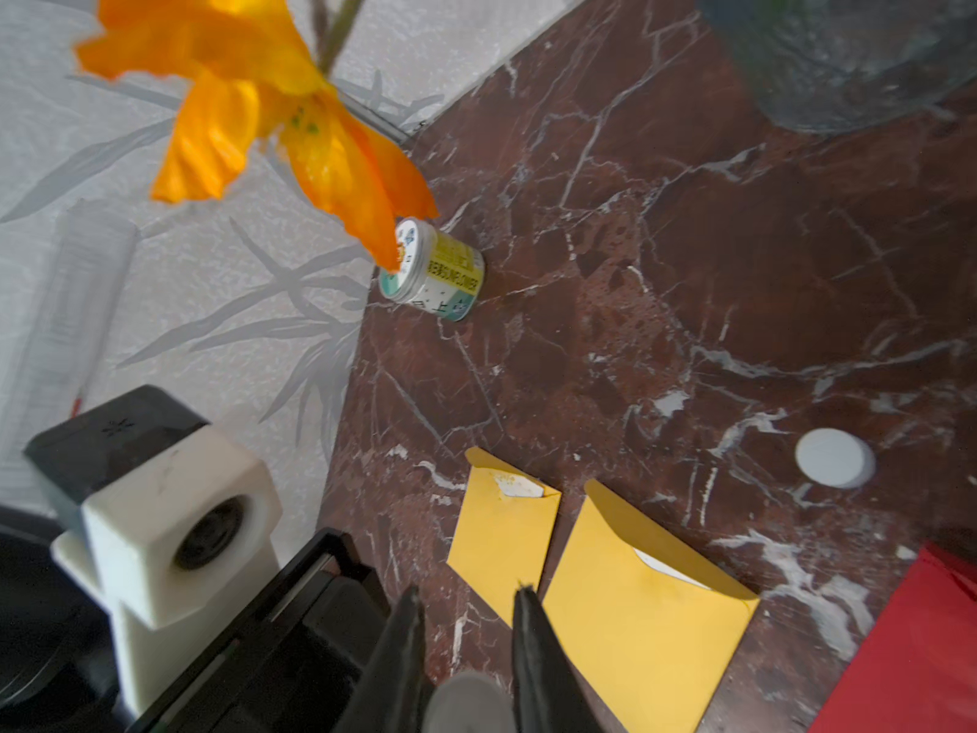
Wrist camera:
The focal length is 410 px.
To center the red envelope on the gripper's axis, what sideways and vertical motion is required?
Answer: Just 18.3 cm to the right and 8.1 cm down.
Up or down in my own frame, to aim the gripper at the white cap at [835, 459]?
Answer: In the gripper frame, the vertical direction toward the white cap at [835, 459] is down.
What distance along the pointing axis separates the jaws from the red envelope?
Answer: 3.2 cm more.
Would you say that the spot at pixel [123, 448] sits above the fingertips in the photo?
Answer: Yes.
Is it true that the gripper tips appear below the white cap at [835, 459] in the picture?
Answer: Yes.
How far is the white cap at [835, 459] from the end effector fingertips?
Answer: 18.5 cm from the fingertips.
